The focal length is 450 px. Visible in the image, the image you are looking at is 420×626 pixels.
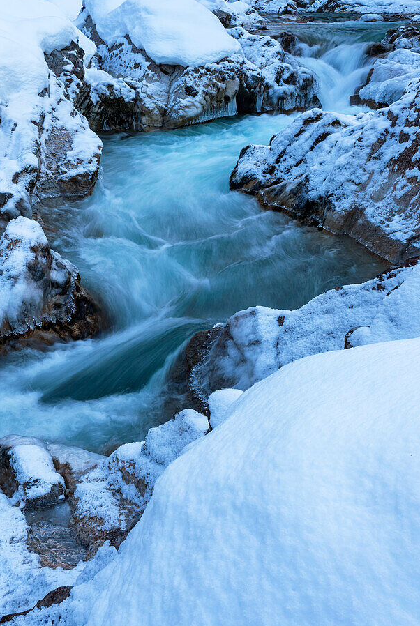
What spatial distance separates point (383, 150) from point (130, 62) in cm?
770

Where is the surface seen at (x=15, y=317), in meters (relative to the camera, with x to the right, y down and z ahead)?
(-1.89, 0.04, 4.29)

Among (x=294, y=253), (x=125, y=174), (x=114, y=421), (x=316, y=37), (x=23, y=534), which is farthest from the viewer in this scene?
(x=316, y=37)

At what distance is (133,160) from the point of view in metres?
8.62

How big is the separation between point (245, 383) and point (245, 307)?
1.98 metres

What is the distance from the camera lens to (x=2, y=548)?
2052 mm

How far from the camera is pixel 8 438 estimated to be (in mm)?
2993

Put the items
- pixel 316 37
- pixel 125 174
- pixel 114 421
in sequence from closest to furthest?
pixel 114 421 → pixel 125 174 → pixel 316 37

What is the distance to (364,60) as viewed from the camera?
11213 millimetres

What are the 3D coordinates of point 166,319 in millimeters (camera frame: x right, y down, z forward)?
(-508, 78, 5169)

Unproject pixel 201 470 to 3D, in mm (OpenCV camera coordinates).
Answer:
(-28, 547, 1540)

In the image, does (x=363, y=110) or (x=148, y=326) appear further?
(x=363, y=110)

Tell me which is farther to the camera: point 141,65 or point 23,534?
point 141,65

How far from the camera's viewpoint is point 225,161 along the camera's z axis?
821 cm

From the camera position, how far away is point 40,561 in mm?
2003

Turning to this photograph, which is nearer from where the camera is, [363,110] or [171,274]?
[171,274]

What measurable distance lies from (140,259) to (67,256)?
946mm

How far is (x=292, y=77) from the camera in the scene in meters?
11.0

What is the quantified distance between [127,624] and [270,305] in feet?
13.1

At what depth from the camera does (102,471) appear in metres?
2.57

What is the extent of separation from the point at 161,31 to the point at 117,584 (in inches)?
458

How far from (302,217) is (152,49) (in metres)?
6.91

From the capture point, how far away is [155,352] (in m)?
4.45
